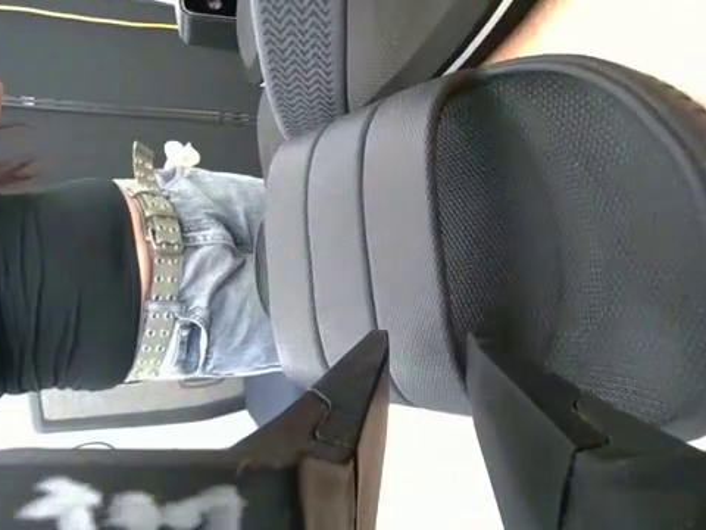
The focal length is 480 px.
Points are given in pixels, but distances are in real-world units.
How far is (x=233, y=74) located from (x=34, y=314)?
1963 millimetres

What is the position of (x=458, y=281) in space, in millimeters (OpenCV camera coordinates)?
(26, 4, 117)

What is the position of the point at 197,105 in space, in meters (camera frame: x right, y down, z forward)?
(-0.709, -0.733, 2.222)

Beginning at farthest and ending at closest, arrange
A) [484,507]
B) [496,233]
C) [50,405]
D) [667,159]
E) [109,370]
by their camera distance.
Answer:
[50,405]
[109,370]
[484,507]
[496,233]
[667,159]

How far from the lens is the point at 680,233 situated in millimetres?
90

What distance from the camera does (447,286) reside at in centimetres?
11.7

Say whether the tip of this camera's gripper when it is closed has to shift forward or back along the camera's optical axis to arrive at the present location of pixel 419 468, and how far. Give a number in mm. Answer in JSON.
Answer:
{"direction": "forward", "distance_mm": 130}

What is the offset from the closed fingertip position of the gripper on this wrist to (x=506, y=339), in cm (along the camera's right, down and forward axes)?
(2.1, -0.1, 0.7)

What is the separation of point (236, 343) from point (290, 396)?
0.491m

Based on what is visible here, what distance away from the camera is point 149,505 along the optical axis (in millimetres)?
36

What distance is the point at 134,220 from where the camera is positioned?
63.6 centimetres

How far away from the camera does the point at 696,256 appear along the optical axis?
0.289 feet

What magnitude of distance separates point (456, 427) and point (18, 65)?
2.403 m

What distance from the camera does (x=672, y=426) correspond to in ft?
0.307

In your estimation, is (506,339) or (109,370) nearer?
(506,339)

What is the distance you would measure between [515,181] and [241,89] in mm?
2391

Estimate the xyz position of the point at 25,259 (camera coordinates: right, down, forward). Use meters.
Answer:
(-0.389, -0.006, 0.584)

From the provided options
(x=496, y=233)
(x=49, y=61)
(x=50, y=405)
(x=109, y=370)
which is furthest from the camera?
(x=49, y=61)

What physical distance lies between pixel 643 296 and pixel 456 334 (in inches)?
1.66

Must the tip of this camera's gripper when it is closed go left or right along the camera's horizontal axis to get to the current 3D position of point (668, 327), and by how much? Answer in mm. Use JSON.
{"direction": "right", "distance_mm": 48}

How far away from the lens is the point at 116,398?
126.9 centimetres

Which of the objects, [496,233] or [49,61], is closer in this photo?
[496,233]

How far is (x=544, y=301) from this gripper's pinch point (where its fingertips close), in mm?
32

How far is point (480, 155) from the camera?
0.384ft

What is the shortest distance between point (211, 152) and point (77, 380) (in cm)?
176.1

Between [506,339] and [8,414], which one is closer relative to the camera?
[506,339]

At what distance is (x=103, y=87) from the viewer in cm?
209.0
